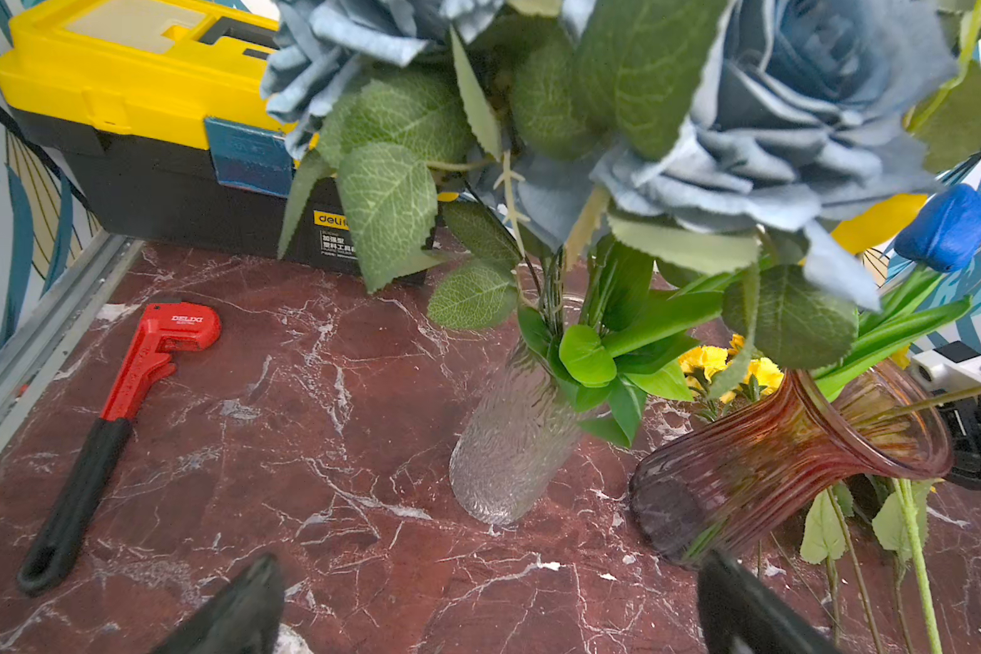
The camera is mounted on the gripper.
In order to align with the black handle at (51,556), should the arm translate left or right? Left
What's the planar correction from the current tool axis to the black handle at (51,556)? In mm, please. Left by 282 millimetres, down by 155 millimetres
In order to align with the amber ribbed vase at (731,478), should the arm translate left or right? Right
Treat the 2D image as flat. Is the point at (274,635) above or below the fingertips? Below
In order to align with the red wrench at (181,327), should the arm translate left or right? Left
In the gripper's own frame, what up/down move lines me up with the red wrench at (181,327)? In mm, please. Down by 78 millimetres
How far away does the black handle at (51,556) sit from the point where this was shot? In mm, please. 269 millimetres
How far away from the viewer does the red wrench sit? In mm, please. 373 millimetres
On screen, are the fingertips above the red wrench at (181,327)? No
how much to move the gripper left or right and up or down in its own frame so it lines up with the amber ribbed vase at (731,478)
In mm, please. Right by 185 millimetres, down by 152 millimetres
